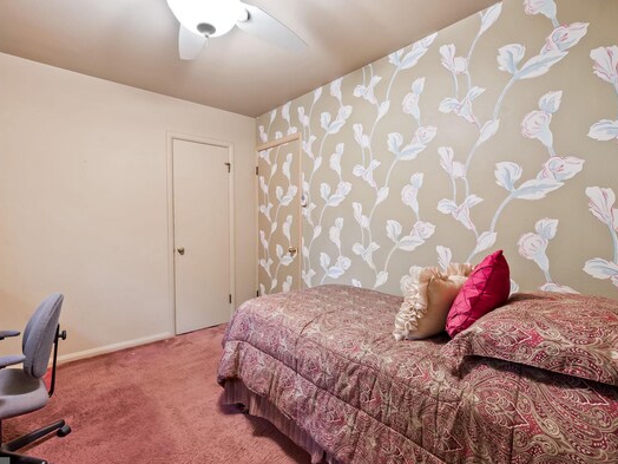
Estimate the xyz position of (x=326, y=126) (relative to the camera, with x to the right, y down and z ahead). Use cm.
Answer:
(17, -102, 291)

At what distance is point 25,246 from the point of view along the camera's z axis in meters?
2.42

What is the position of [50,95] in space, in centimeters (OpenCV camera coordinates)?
(-218, -115, 248)

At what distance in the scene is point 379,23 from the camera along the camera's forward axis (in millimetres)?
2005

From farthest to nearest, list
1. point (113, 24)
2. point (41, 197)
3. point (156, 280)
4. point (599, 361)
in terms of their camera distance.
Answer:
point (156, 280), point (41, 197), point (113, 24), point (599, 361)

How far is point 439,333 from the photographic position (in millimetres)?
1418

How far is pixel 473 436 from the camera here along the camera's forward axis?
928mm

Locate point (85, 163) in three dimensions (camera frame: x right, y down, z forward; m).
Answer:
(-2.01, -0.61, 2.66)

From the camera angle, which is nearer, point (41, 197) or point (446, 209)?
point (446, 209)

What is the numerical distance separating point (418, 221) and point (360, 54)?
1.40 meters

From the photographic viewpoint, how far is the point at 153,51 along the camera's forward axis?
2.27 metres

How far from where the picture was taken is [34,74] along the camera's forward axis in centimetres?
241

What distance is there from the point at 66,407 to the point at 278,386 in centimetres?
155

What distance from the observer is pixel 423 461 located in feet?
3.34

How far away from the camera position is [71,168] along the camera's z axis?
260 cm

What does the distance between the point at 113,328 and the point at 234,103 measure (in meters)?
2.62

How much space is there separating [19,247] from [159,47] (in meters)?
1.95

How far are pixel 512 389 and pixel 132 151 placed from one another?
332 centimetres

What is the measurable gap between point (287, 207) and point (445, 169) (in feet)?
5.79

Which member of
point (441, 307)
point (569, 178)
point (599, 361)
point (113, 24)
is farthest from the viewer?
point (113, 24)

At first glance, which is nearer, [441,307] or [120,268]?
[441,307]

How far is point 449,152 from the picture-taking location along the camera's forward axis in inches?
81.2

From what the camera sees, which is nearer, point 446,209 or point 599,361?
point 599,361
